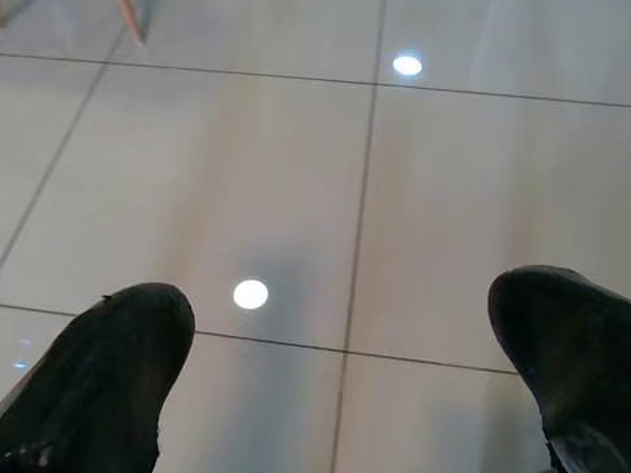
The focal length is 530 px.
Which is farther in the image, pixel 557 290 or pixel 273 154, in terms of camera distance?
pixel 273 154

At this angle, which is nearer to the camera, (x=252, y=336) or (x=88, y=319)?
(x=88, y=319)

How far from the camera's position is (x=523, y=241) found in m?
0.835

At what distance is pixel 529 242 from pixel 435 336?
224mm

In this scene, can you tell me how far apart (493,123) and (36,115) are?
858 mm

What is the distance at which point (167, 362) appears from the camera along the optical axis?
89 millimetres

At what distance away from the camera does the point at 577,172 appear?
0.901m

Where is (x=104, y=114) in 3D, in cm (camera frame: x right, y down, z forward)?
(-40.3, -23.2, 99.2)

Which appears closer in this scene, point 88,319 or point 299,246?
point 88,319

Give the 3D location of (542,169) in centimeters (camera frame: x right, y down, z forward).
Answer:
(38.7, -11.3, 90.5)

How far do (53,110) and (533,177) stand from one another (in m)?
0.891

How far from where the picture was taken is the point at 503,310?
10.3cm

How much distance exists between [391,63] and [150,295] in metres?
1.047

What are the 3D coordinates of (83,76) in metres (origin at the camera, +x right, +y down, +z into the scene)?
(-0.468, -0.321, 1.048)

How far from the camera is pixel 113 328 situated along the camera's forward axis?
0.075m

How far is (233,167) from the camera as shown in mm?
920

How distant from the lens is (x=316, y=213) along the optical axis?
0.871 meters

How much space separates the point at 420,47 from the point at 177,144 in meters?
0.534

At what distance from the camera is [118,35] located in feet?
3.681

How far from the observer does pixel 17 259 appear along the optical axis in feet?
2.733

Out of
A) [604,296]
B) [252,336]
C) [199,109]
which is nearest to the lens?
[604,296]

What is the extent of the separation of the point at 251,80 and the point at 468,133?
42.8cm

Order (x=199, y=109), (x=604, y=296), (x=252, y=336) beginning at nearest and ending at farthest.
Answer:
(x=604, y=296), (x=252, y=336), (x=199, y=109)
